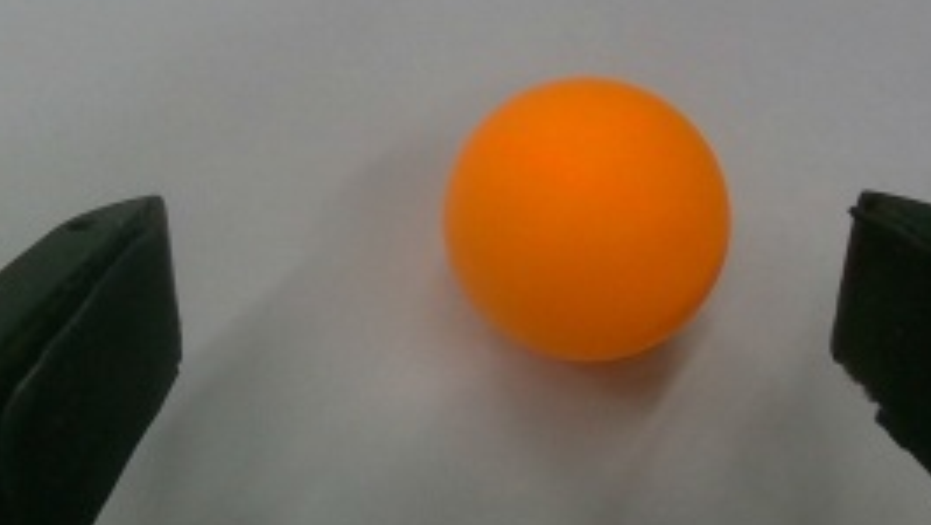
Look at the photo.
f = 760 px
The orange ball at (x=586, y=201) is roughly 0.037 m across.
